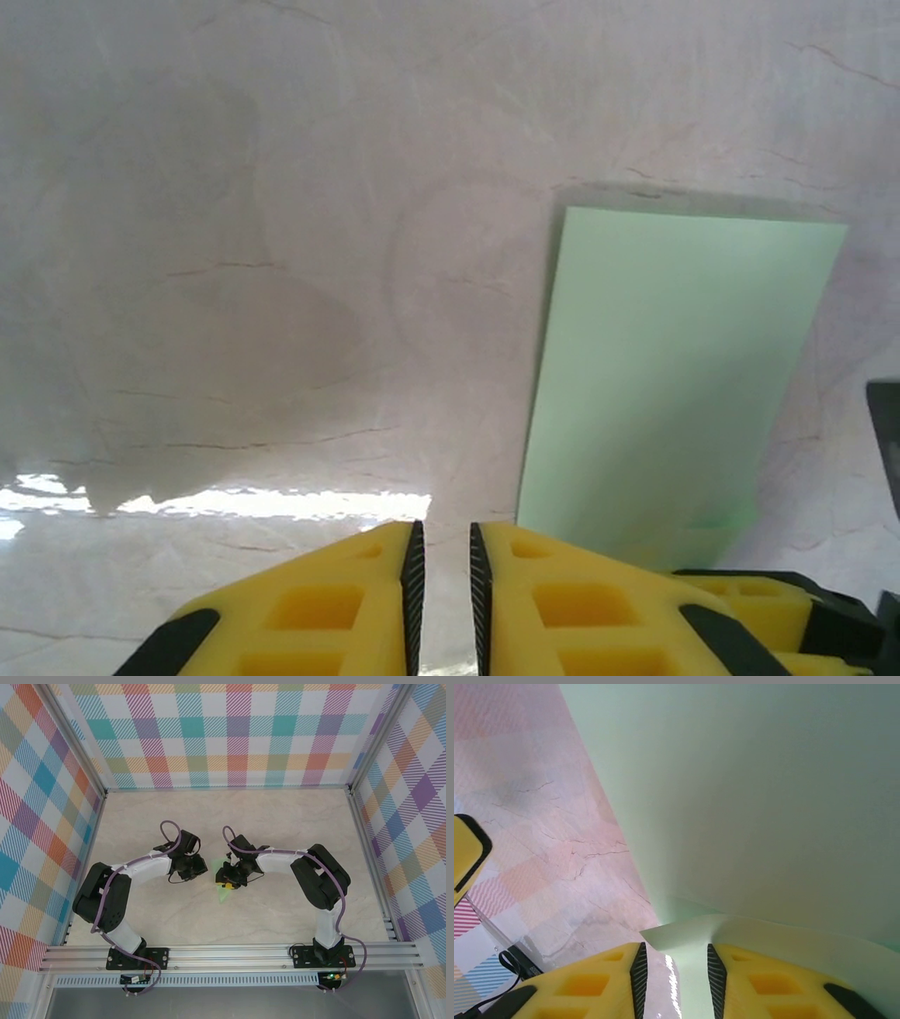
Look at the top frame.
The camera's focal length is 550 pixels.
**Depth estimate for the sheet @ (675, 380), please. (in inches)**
6.0 in.

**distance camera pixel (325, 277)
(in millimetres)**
102 mm.

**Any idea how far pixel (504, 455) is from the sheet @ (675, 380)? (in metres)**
0.056 m.

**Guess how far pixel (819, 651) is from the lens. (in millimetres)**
138 mm.

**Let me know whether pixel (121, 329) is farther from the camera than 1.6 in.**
Yes.

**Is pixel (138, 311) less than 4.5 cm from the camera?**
No.

